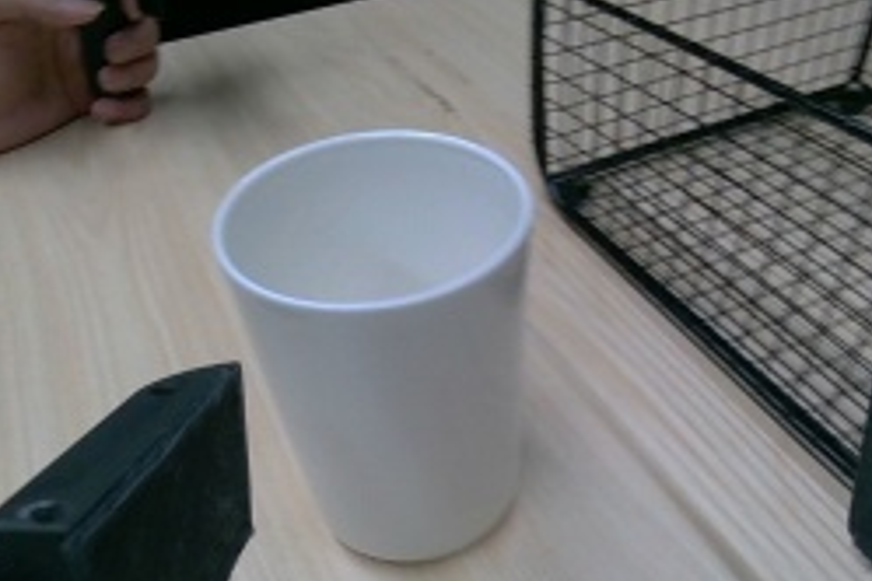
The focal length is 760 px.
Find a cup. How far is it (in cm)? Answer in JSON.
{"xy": [379, 348], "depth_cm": 15.6}
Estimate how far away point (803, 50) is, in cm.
47.1
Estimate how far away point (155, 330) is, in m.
0.30
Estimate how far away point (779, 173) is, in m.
0.37
